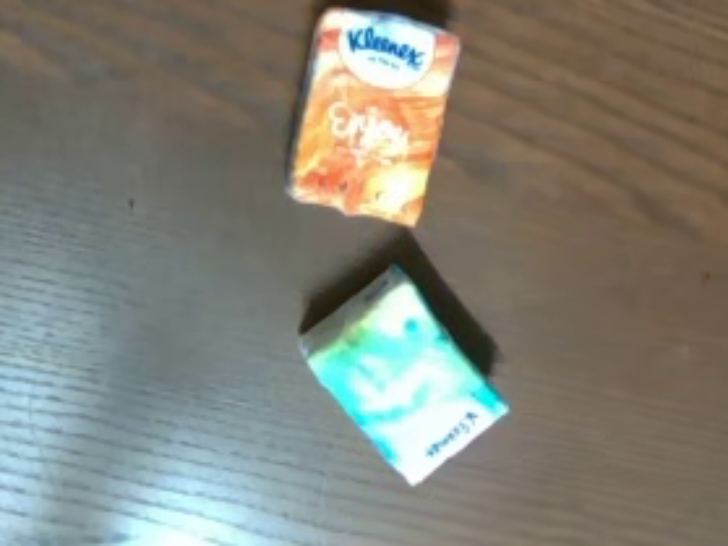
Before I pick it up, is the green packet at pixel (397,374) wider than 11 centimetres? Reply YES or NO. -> NO.
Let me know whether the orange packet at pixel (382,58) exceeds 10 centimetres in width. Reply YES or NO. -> NO.
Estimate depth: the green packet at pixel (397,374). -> ~33.2 centimetres.
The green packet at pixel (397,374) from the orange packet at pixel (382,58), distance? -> ~12.2 centimetres.
